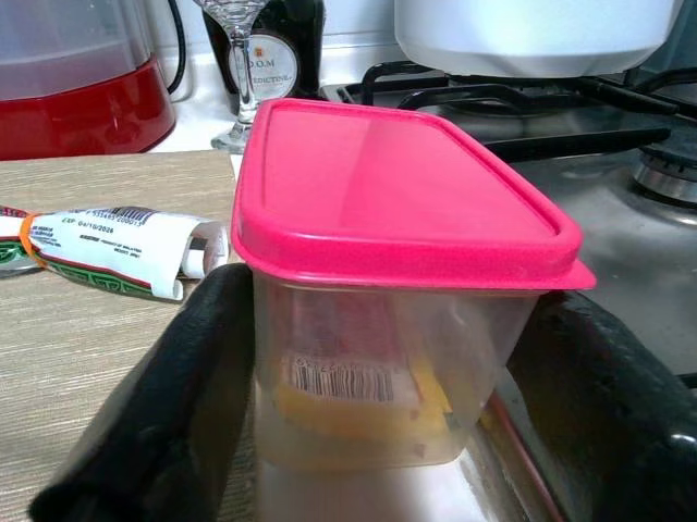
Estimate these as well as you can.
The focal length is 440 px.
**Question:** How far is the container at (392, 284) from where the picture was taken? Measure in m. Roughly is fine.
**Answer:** I'd estimate 0.07 meters.

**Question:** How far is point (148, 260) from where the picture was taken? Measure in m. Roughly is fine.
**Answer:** I'd estimate 0.16 meters.

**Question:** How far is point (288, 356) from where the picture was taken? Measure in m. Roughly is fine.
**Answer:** I'd estimate 0.08 meters.

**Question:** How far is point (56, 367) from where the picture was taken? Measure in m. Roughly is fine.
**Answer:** I'd estimate 0.14 meters.

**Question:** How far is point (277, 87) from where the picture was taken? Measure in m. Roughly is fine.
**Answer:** I'd estimate 0.36 meters.

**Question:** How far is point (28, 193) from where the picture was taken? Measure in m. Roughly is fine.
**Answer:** I'd estimate 0.24 meters.

